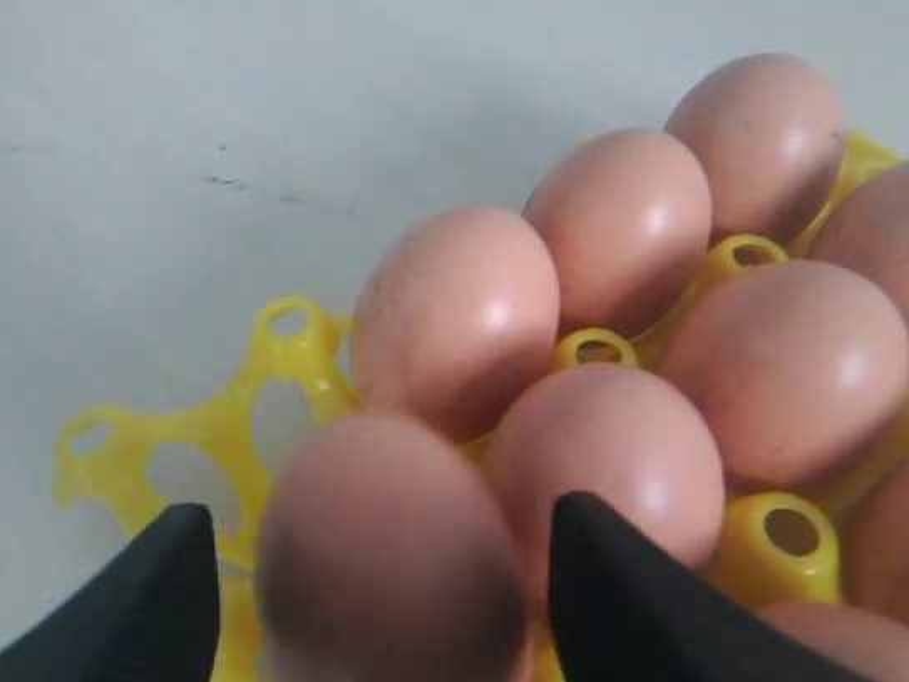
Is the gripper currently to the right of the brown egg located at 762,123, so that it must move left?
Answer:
No
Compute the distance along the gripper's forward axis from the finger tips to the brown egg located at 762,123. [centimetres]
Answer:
8.9 centimetres
